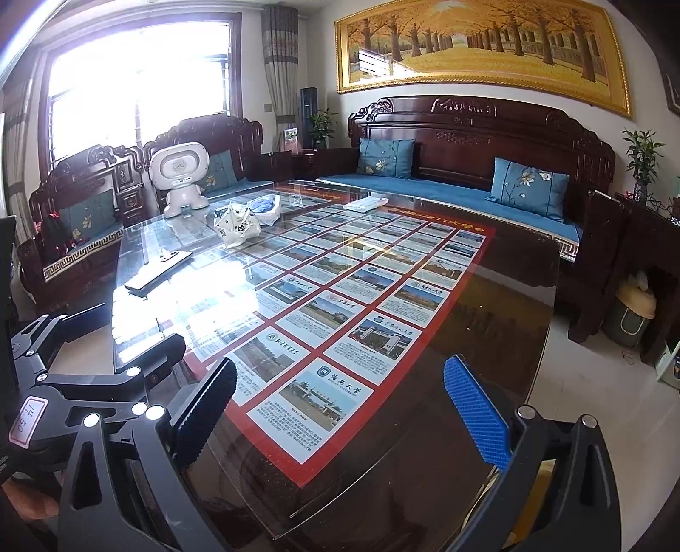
farther from viewpoint the point at column 284, row 201 vs the point at column 212, row 161 ... the point at column 212, row 161
the point at column 286, row 356–the point at column 284, row 201 distance ... 29.9 inches
measured depth of the point at column 286, row 356 ... 10.7 inches
nearer of the point at column 126, row 311 and the point at column 358, row 238 ... the point at column 126, row 311
larger camera distance the point at column 547, row 240 or the point at column 180, row 111 ... the point at column 180, row 111
